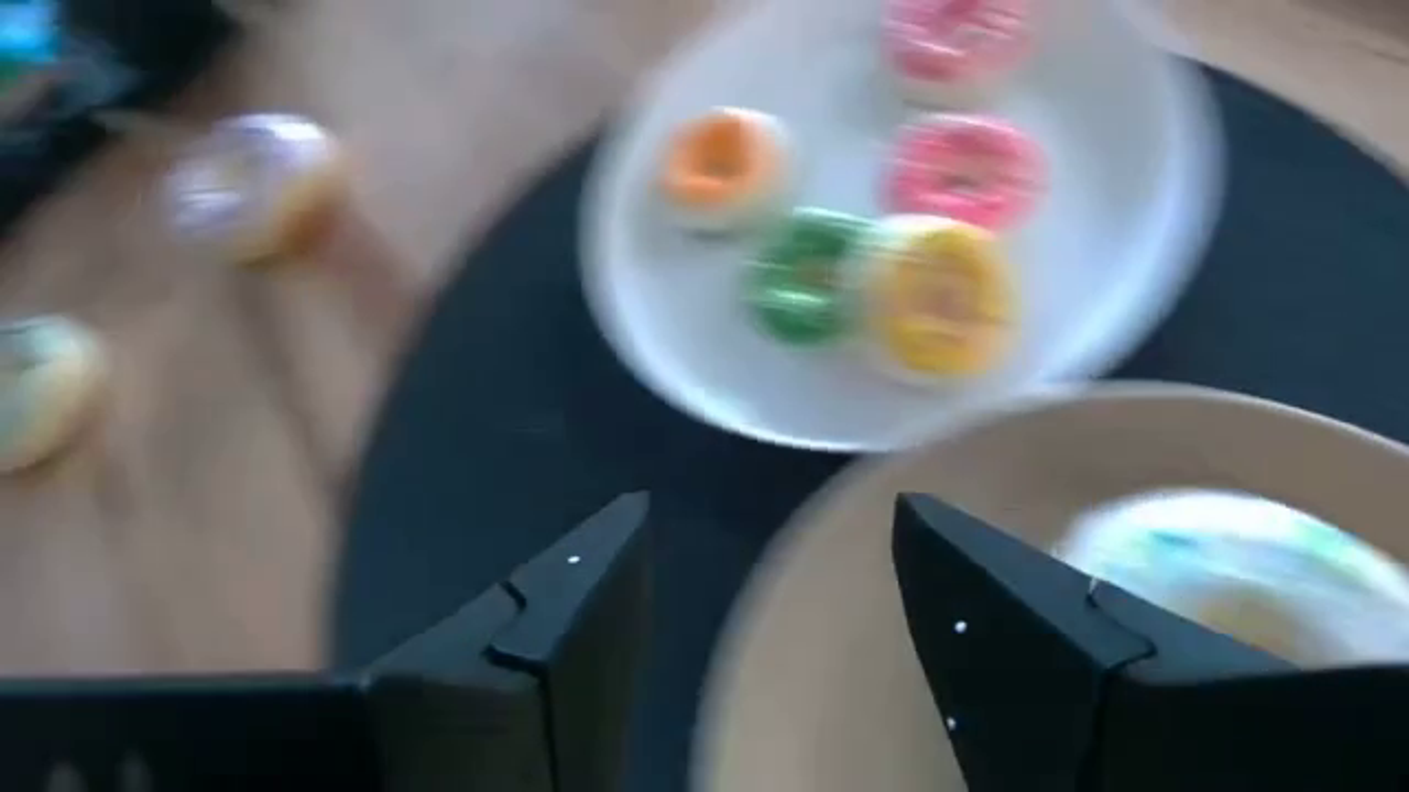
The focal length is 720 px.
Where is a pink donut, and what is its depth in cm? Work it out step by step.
Position in the image: (965, 172)
Endpoints: (895, 157), (1042, 183)
Size in pixels = sqrt((1042 - 895)^2 + (183 - 157)^2) = 149 px
Actual size ≈ 4.7 cm
Distance from the camera = focal length * actual size / size in pixels = 720 * 4.7 / 149 = 22.7 cm
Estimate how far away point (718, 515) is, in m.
0.234
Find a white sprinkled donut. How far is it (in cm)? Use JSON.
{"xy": [1233, 562], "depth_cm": 15.7}
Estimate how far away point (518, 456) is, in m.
0.270
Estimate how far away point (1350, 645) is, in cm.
14.5
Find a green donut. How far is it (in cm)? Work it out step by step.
Position in the image: (40, 381)
Endpoints: (53, 315), (53, 454)
Size in pixels = 454 - 315 = 139 px
Actual size ≈ 7.5 cm
Distance from the camera = focal length * actual size / size in pixels = 720 * 7.5 / 139 = 38.8 cm
